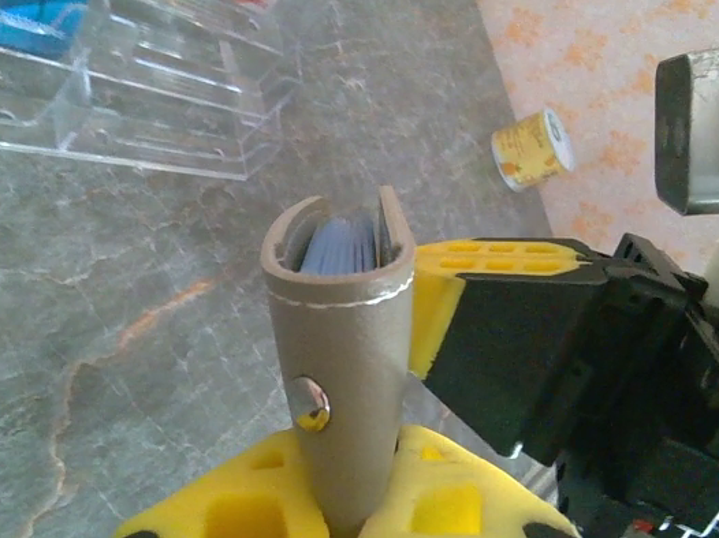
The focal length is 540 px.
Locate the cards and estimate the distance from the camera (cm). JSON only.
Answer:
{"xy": [338, 242], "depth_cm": 8.1}

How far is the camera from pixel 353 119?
391mm

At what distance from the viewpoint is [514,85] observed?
74.0cm

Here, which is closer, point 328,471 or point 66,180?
point 328,471

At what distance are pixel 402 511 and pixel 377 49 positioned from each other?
43.9 cm

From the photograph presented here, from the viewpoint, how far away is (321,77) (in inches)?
14.70

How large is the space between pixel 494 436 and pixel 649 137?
60.9 cm

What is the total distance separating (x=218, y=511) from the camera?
68 mm

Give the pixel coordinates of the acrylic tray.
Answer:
[126, 85]

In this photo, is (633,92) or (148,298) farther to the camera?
(633,92)

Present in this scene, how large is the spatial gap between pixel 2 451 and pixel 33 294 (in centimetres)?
5.4

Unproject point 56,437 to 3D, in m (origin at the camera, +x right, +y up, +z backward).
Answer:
(-0.106, -0.059, -0.185)

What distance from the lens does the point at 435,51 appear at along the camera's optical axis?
54.6 cm

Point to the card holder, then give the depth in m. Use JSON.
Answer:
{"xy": [338, 343], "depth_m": 0.059}

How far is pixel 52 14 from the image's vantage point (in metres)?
0.18

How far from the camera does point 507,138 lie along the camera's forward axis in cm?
58.3

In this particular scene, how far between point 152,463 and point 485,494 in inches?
6.92

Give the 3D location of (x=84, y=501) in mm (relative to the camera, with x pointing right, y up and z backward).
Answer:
(-97, -82, -186)

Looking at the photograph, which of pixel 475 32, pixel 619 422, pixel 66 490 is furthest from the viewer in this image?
pixel 475 32

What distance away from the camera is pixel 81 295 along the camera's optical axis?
205mm
